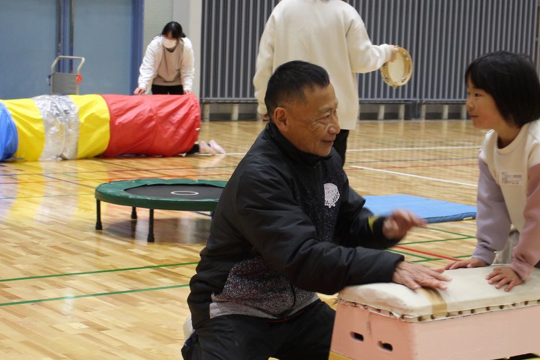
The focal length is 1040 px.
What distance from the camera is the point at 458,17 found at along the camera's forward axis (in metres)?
18.6

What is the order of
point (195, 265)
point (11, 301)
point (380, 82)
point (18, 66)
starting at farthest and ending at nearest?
1. point (380, 82)
2. point (18, 66)
3. point (195, 265)
4. point (11, 301)

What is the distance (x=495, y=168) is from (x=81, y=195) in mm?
5151

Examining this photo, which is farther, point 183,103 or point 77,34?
point 77,34

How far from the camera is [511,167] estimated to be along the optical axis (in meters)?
3.00

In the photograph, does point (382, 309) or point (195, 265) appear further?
point (195, 265)

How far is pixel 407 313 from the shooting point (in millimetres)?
2683

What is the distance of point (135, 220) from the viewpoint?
265 inches

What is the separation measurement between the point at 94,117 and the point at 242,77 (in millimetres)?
6394

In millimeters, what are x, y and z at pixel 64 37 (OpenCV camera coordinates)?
(-2904, -2014, 15040)

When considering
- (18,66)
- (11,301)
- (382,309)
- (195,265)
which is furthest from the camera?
(18,66)

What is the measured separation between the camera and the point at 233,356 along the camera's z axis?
313 centimetres

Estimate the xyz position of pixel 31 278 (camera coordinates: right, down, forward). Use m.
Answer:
(-1.13, 0.47, 5.00)

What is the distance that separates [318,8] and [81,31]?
34.3ft

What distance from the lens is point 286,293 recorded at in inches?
129

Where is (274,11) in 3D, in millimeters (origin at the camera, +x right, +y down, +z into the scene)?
(23, -847, 5292)

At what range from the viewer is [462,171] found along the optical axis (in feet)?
33.2

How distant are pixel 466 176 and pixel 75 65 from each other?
7.26m

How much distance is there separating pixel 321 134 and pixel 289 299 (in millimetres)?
552

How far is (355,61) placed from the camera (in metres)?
5.38

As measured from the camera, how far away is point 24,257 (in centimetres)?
550

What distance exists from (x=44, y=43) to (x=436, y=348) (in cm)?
1297

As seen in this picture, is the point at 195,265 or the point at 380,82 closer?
the point at 195,265
